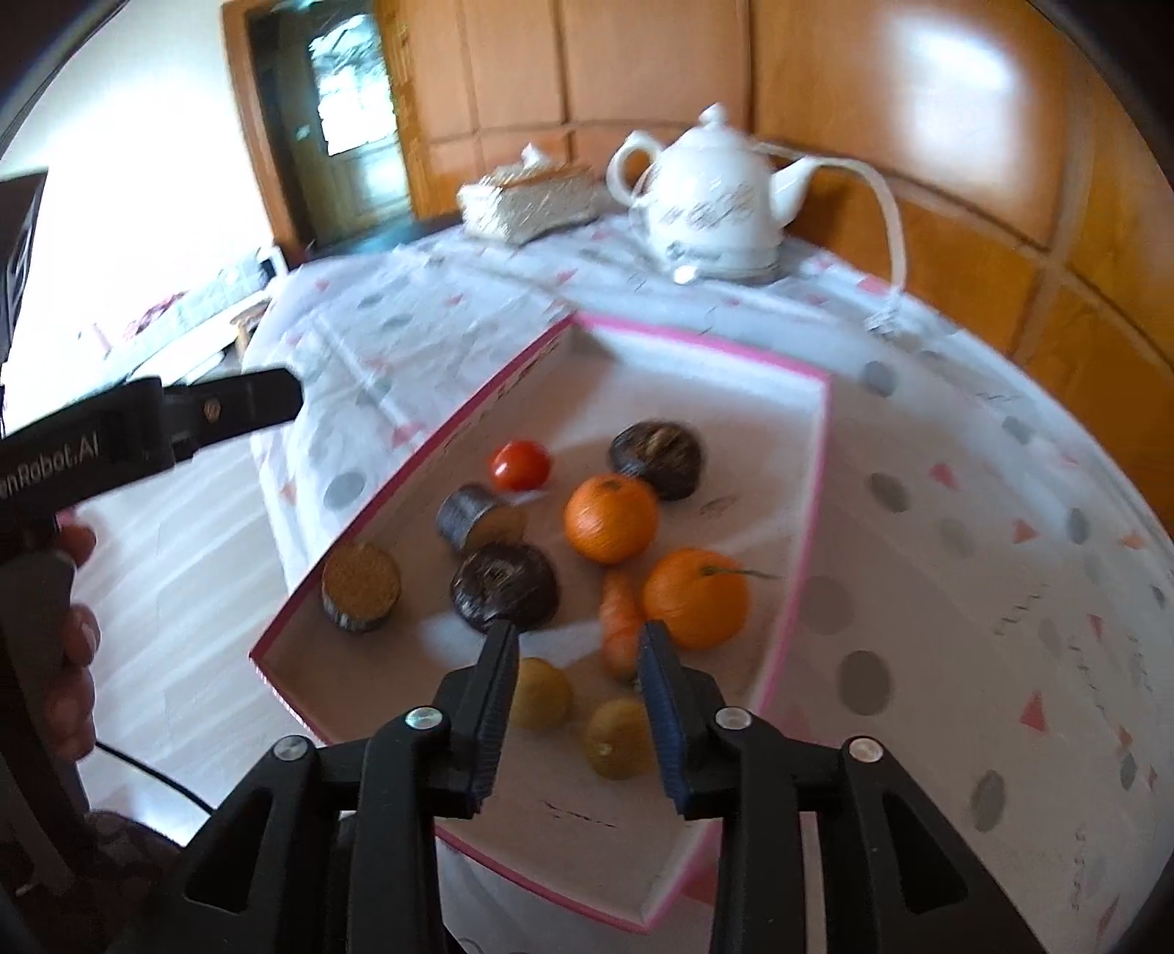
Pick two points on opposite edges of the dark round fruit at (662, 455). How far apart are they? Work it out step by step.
Actual size ≈ 4.6 cm
Edge pixels: (623, 432), (700, 479)
Apparent size = √((700 − 623)² + (479 − 432)²) = 90 px
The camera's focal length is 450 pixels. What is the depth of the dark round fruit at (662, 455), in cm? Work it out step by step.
Depth = focal length × actual size ÷ apparent size = 450 × 4.6 ÷ 90 = 23.0 cm
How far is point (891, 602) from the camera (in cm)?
18.0
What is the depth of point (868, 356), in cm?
28.0
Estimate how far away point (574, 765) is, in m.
0.148
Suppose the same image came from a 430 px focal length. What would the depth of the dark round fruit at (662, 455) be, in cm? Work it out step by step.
Depth = focal length × actual size ÷ apparent size = 430 × 4.6 ÷ 90 = 22.0 cm
